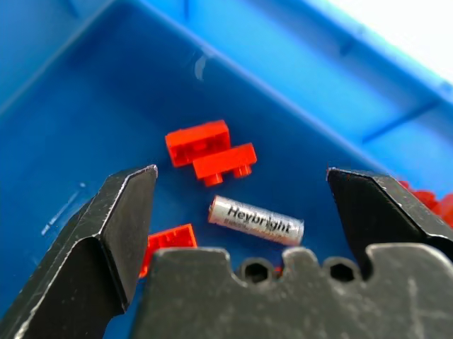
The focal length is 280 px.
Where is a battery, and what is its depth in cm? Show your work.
Location: (241, 217)
Endpoints: (209, 207), (302, 235)
Apparent size = √((302 - 209)² + (235 - 207)²) = 97 px
Real size ≈ 4.7 cm
Distance from the camera = focal length × real size / apparent size = 280 × 4.7 / 97 = 13.6 cm
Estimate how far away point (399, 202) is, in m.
0.066
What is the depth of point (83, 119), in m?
0.147
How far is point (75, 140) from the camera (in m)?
0.144
